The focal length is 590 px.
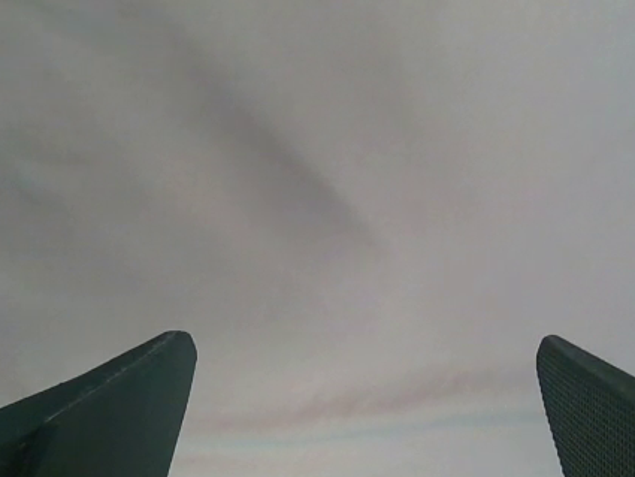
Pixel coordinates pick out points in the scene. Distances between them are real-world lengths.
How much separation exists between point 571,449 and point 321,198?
0.117 metres

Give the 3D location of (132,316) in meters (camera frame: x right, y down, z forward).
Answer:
(-0.061, 0.026, 0.198)

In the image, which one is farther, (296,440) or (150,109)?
(296,440)

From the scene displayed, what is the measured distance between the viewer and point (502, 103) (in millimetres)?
213

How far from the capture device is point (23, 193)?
179 mm

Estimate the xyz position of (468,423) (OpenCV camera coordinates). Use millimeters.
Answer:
(68, 84, 256)

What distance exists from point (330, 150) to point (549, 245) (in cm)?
10.5

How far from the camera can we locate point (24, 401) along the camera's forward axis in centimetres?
10.0

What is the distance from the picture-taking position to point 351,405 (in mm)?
234

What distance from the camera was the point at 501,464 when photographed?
270 millimetres

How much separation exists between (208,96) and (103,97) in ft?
0.097

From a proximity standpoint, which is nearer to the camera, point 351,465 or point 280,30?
point 280,30

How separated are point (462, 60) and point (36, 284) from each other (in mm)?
158

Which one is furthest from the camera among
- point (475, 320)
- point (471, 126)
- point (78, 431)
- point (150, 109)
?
point (475, 320)

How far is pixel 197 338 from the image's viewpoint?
0.679 ft

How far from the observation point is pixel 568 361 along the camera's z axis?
0.396 ft

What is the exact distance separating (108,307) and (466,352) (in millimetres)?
142

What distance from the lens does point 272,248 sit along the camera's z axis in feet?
0.673

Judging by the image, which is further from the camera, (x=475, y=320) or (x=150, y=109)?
(x=475, y=320)

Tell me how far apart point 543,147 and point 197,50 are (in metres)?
0.132

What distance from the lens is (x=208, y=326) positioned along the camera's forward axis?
20.7 cm

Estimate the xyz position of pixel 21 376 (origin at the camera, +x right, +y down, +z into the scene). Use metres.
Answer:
(-0.095, 0.045, 0.194)

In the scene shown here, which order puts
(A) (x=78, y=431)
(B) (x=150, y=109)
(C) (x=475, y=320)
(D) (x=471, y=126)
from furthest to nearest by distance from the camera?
1. (C) (x=475, y=320)
2. (D) (x=471, y=126)
3. (B) (x=150, y=109)
4. (A) (x=78, y=431)
